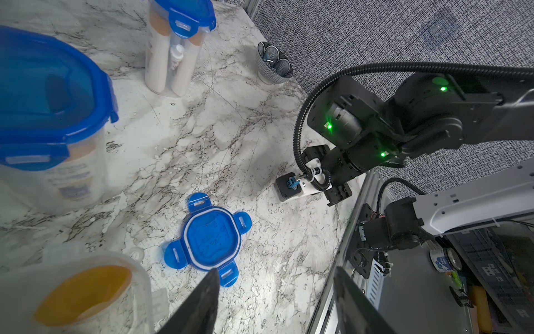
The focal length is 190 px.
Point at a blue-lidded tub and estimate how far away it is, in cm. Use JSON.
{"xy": [58, 102], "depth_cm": 11.8}
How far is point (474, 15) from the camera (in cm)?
42.9
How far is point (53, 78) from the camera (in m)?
0.12
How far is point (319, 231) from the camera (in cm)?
40.1
